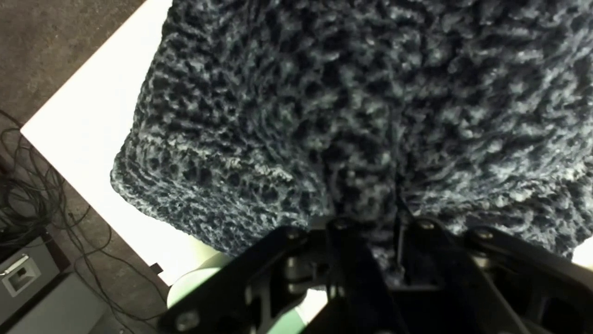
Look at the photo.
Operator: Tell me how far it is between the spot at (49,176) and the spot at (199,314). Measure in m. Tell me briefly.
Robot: Taking depth into account, the spot at (49,176) and the spot at (199,314) are 1.975 m apart.
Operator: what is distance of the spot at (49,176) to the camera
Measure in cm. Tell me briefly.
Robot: The camera sees the spot at (49,176) at a depth of 166.0 cm.
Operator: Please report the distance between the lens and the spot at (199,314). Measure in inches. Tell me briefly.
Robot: The distance from the camera to the spot at (199,314) is 3.3 in.
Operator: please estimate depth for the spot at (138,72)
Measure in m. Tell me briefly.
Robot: The z-distance from the camera to the spot at (138,72) is 0.380 m.
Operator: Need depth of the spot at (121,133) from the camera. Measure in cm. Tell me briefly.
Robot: The spot at (121,133) has a depth from the camera of 42.0 cm.
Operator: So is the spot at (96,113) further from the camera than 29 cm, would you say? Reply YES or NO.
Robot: YES
